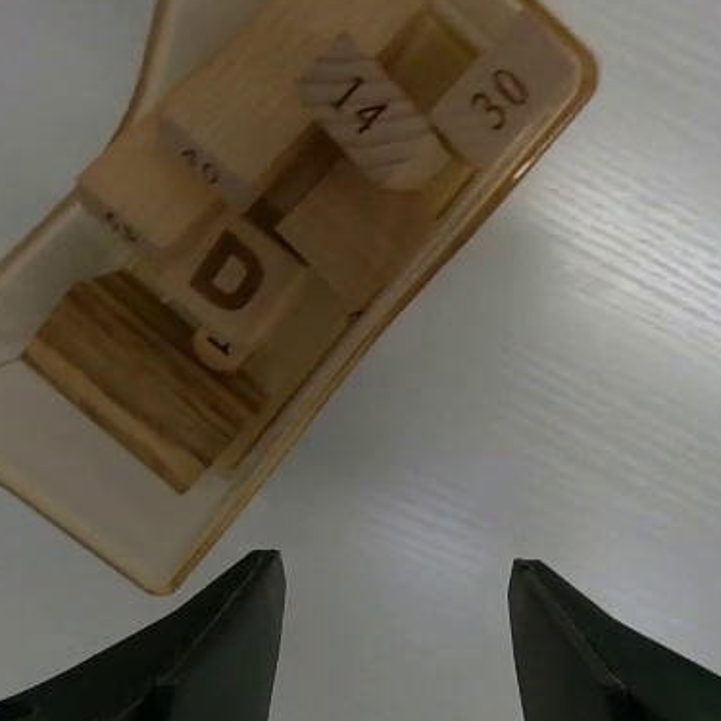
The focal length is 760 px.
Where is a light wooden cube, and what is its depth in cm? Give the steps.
Position in the image: (520, 79)
Opposite edges: (456, 148), (557, 39)
Size in pixels = sqrt((557 - 456)^2 + (148 - 39)^2) = 149 px
Real size ≈ 2.4 cm
Distance = focal length * real size / size in pixels = 760 * 2.4 / 149 = 12.2 cm
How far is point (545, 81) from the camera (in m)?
0.129
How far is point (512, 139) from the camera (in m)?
0.132
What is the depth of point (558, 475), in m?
0.242
